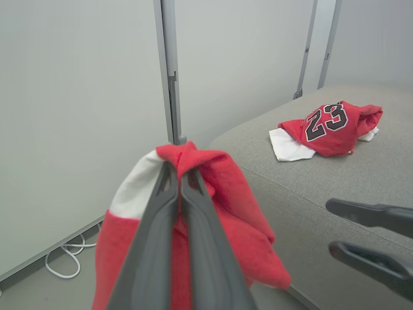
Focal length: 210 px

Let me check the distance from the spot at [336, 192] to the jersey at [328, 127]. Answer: 14.3 centimeters
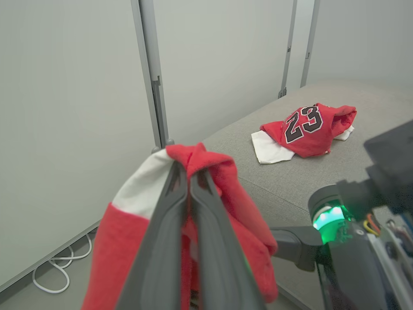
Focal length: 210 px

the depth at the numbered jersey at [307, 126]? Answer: 47.4 centimeters
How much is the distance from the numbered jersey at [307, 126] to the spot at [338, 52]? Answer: 102.9 centimeters
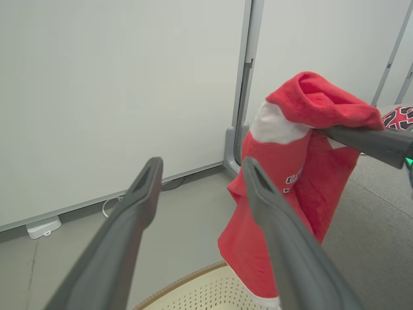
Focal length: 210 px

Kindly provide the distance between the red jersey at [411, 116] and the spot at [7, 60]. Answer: 88.3 centimeters
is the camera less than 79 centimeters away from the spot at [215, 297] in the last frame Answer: yep
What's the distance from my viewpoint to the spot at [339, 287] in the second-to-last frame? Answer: 10.3 centimeters
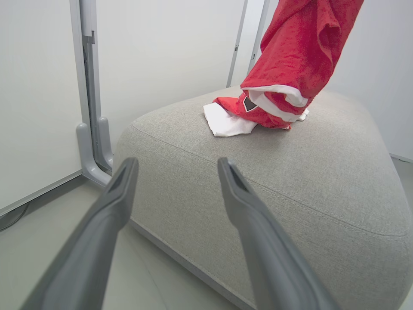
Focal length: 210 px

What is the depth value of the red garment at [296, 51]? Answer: 29.6 centimeters
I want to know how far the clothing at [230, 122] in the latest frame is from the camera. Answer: 42.7 centimeters
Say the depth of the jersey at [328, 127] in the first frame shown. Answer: 47.1 centimeters
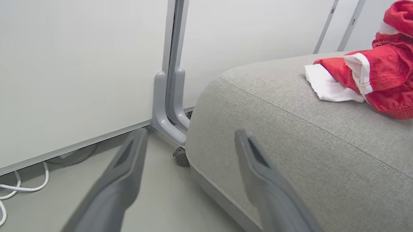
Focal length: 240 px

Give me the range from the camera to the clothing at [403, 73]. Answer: 33.5 centimeters
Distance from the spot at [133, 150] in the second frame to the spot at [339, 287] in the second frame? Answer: 72.2 centimeters
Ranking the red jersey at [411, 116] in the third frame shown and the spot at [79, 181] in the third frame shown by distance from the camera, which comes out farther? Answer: the spot at [79, 181] in the third frame shown
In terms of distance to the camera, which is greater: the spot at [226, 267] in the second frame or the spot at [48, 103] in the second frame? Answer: the spot at [48, 103] in the second frame
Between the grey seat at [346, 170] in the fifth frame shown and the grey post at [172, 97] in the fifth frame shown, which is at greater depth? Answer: the grey post
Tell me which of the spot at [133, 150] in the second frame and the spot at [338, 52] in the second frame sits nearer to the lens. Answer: the spot at [133, 150] in the second frame
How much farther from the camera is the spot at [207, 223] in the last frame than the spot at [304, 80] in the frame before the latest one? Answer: 25.6 centimeters
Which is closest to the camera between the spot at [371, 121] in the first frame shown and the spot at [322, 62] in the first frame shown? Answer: the spot at [371, 121] in the first frame shown
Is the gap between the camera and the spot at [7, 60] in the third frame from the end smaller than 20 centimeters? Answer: nope
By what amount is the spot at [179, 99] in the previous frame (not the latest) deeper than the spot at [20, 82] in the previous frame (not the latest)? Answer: 62.4 centimeters
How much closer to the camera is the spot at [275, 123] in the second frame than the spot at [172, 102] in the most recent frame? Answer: 21.1 centimeters
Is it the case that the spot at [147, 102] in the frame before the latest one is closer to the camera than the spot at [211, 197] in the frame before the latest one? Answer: nope
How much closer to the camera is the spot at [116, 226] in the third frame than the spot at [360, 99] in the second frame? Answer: 71.2 centimeters
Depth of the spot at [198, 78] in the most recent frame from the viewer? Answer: 84.4 centimeters
